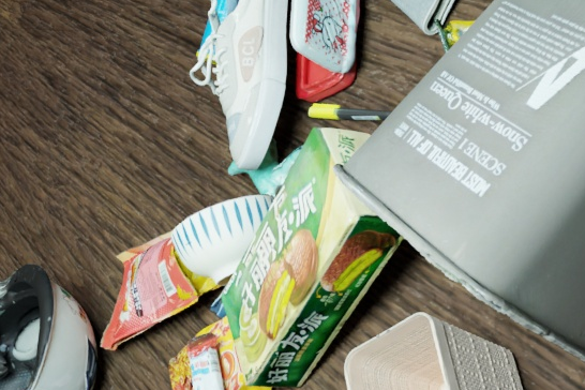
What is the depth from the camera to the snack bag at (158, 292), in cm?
115.1
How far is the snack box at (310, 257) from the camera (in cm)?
89.8
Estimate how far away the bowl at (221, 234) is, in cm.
101.1
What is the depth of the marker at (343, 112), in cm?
98.9
